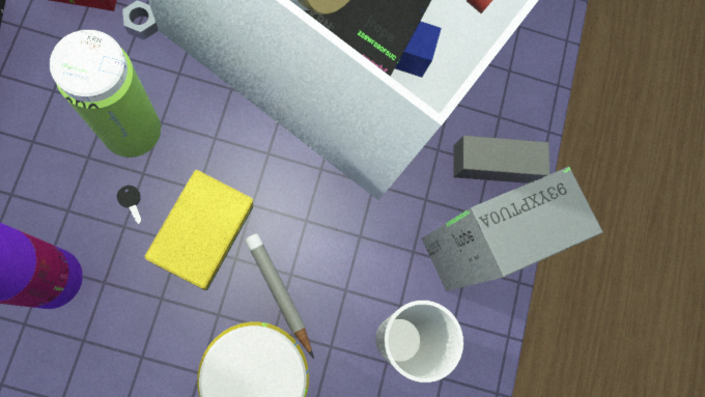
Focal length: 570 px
1. Along the viewing direction, how far away is the cup seen at (421, 341)?
(A) 57 centimetres (B) 86 centimetres
A
2. closer one? the cube seen at (420, 50) / the jar seen at (106, 91)
(A) the jar (B) the cube
A
3. At what distance from the camera does the spot at (441, 280) appear?
(A) 122 centimetres (B) 59 centimetres
B
4. Which object lies further away from the lens, the spot at (270, 393) or the spot at (227, 18)?
(A) the spot at (227, 18) (B) the spot at (270, 393)
A
5. What is the distance between the camera and the spot at (152, 26)?
(A) 28 centimetres (B) 60 centimetres
B
6. What's the range from the camera to the spot at (223, 359)?
(A) 41 centimetres (B) 19 centimetres
A
7. How far into the scene is the spot at (509, 82), counting from the camera?
(A) 66 centimetres (B) 129 centimetres
A
